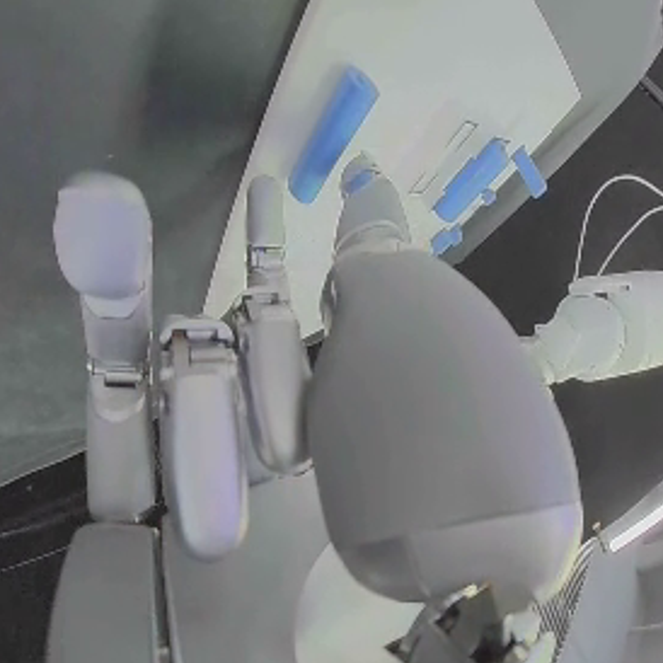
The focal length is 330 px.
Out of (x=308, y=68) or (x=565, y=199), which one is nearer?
(x=308, y=68)

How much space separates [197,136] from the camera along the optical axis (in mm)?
98

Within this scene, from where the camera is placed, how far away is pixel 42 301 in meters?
0.110

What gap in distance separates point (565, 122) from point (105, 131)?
47.7 centimetres

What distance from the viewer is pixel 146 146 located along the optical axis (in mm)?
88

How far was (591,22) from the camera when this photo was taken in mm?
145

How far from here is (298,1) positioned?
7.5cm

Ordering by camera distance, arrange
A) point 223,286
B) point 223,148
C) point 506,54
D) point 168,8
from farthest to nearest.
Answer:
point 223,286
point 506,54
point 223,148
point 168,8

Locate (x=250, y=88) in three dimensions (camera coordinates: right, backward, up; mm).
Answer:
(-27, -94, 64)

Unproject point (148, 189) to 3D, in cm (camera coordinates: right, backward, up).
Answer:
(-6.7, -10.3, 4.0)

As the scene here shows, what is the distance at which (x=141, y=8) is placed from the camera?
0.053 metres

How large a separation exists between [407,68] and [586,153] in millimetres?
738

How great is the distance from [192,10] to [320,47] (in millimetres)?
42

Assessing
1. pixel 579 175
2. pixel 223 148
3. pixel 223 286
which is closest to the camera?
pixel 223 148

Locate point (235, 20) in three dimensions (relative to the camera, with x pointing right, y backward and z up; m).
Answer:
(-0.027, -0.071, 0.068)

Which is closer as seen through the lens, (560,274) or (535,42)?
(535,42)

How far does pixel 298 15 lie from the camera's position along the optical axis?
8.0cm

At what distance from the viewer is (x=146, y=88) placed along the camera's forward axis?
0.072 meters

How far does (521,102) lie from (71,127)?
0.269m

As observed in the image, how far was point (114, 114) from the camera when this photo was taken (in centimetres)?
7.2

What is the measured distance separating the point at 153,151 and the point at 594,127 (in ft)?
2.592

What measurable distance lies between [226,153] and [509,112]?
0.676ft

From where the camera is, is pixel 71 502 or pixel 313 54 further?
pixel 71 502
